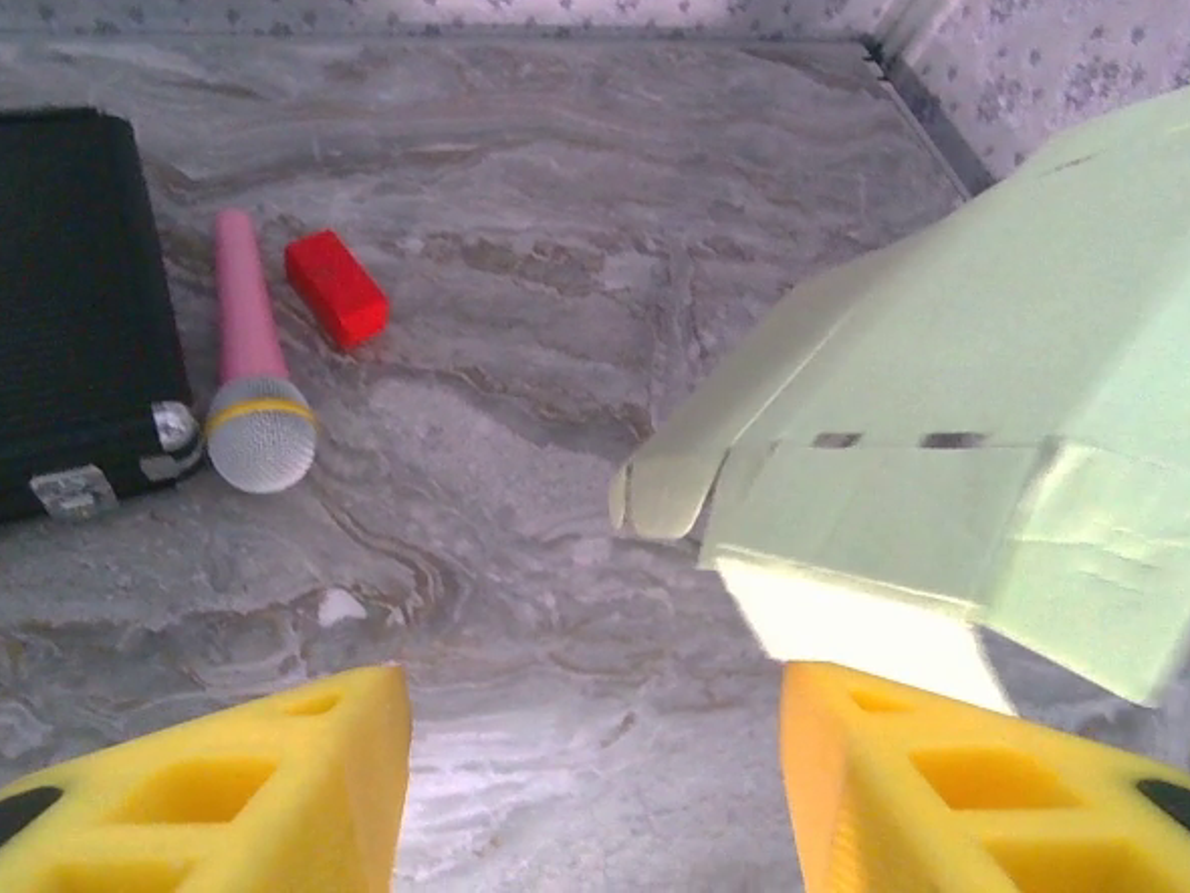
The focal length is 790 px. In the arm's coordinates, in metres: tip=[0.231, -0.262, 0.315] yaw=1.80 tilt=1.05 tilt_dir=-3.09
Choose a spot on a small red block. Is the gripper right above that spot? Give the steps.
Small red block: pixel (339, 293)
Where the gripper would land: (381, 861)
Offset right in the image ≈ -0.063 m
Offset up in the image ≈ 0.269 m
Image right, in the arm's axes = (cos(yaw), sin(yaw)) = (cos(1.80), sin(1.80)) = (-0.227, 0.974)
Image up, in the arm's axes = (-sin(yaw), cos(yaw)) = (-0.974, -0.227)
Move = offset right × image right + offset up × image up = -0.063 × (-0.227, 0.974) + 0.269 × (-0.974, -0.227) = (-0.248, -0.122) m
Target = tip + move = (0.231, -0.262) + (-0.248, -0.122) = (-0.017, -0.384) m
Distance to move = √((-0.248)² + (-0.122)²) = 0.276 m
Lined up (within 0.02 m)? 0.276 ≥ 0.02, so no
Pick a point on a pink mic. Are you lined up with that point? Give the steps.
Pink mic: pixel (259, 428)
Where the gripper would land: (381, 861)
Offset right in the image ≈ -0.083 m
Offset up in the image ≈ 0.170 m
Image right, in the arm's axes = (cos(yaw), sin(yaw)) = (cos(1.80), sin(1.80)) = (-0.227, 0.974)
Image up, in the arm's axes = (-sin(yaw), cos(yaw)) = (-0.974, -0.227)
Move = offset right × image right + offset up × image up = -0.083 × (-0.227, 0.974) + 0.170 × (-0.974, -0.227) = (-0.147, -0.119) m
Target = tip + move = (0.231, -0.262) + (-0.147, -0.119) = (0.084, -0.381) m
Distance to move = √((-0.147)² + (-0.119)²) = 0.189 m
Lined up (within 0.02 m)? 0.189 ≥ 0.02, so no
